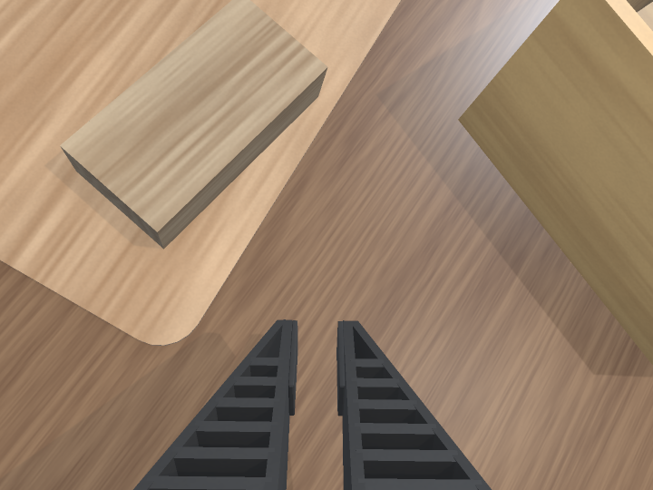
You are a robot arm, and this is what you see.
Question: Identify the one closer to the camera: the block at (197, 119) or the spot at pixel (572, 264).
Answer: the block at (197, 119)

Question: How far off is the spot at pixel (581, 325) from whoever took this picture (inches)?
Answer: 6.6 in

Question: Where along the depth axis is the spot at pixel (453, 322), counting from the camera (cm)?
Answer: 16.1 cm

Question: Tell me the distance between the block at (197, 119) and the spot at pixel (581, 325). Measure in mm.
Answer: 123 mm

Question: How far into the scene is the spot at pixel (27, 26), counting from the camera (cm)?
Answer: 16.0 cm

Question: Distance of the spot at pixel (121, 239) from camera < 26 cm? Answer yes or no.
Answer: yes

